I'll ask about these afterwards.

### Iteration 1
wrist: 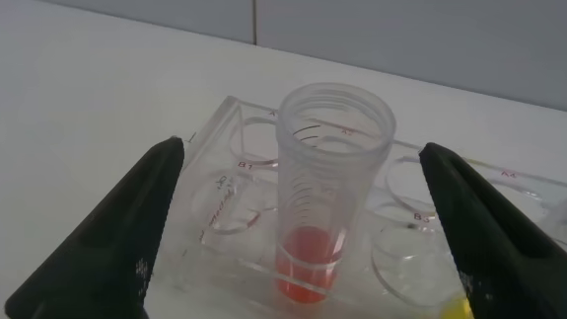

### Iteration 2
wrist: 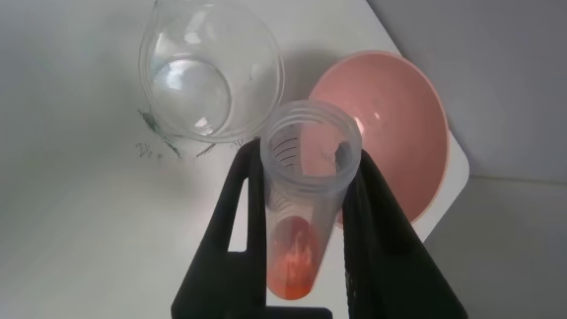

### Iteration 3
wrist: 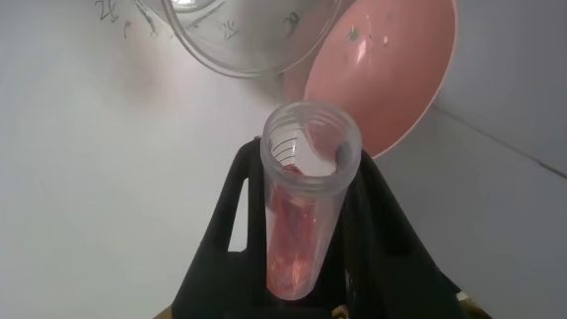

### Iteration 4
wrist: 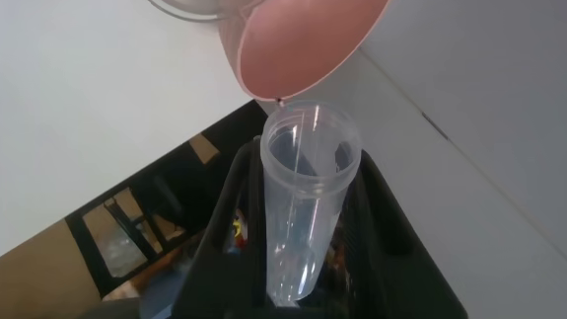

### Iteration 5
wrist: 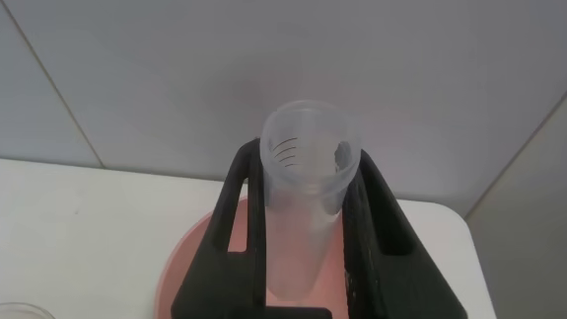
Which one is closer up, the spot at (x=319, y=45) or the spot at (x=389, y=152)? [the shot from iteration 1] the spot at (x=389, y=152)
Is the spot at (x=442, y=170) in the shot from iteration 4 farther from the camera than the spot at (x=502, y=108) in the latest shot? yes
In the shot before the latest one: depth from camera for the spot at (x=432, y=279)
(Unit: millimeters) 72 millimetres
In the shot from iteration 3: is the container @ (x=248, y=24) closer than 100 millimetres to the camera no
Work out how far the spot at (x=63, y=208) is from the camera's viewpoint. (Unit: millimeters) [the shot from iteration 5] 312 millimetres
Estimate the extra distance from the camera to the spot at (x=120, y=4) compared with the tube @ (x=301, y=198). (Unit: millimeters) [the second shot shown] 143 millimetres
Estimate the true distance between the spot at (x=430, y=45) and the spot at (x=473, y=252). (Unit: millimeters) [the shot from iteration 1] 250 millimetres
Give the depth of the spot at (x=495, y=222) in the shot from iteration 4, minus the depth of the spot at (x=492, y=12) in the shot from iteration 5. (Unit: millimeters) 204 millimetres
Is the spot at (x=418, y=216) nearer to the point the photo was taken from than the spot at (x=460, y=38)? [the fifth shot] no
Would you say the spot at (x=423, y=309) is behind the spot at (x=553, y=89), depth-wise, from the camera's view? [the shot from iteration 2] no
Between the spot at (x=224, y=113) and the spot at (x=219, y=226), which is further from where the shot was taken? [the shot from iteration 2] the spot at (x=224, y=113)
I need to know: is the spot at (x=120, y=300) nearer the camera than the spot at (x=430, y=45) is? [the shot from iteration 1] yes
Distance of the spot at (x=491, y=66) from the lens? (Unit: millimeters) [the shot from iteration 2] 299 millimetres
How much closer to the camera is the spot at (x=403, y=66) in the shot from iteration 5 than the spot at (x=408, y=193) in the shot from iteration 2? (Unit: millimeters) 71 millimetres
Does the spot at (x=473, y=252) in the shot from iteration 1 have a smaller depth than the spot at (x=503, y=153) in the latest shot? yes
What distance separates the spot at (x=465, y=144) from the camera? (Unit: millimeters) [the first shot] 253 millimetres
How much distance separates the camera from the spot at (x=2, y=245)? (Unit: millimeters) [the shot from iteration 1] 181 millimetres
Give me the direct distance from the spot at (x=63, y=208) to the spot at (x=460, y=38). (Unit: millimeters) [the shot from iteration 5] 373 millimetres
